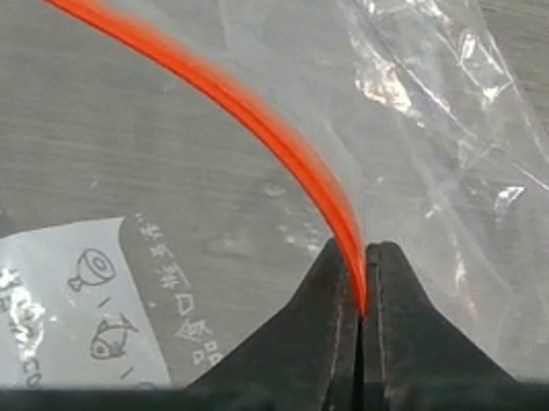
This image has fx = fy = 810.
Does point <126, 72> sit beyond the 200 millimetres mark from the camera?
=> yes
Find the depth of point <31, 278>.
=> 298 millimetres
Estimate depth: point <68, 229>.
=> 301 millimetres
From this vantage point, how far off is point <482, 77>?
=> 332 millimetres
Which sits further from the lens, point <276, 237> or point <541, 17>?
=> point <541, 17>
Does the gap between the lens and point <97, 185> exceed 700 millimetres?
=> no
